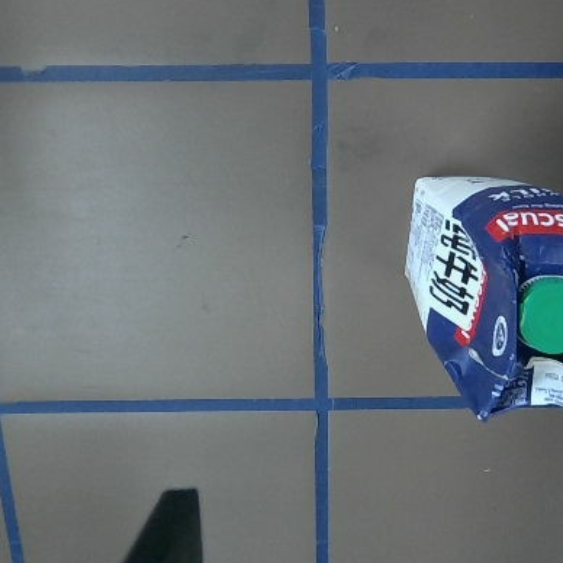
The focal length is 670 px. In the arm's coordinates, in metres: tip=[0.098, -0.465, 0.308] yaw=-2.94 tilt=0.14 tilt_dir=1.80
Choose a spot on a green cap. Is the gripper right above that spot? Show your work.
Green cap: pixel (559, 322)
Spot straight below the gripper: (367, 236)
Offset right in the picture ~ 0.075 m
Offset up in the picture ~ 0.001 m
Picture right, in the arm's axes = (cos(yaw), sin(yaw)) = (cos(-2.94), sin(-2.94)) = (-0.980, -0.200)
Picture up, in the arm's axes = (-sin(yaw), cos(yaw)) = (0.200, -0.980)
Move = offset right * picture right + offset up * picture up = 0.075 * (-0.980, -0.200) + 0.001 * (0.200, -0.980) = (-0.073, -0.016) m
Target = tip + move = (0.098, -0.465) + (-0.073, -0.016) = (0.025, -0.481) m
Distance to move = sqrt((-0.073)**2 + (-0.016)**2) = 0.075 m
Lined up (within 0.02 m)? 0.075 >= 0.02, so no
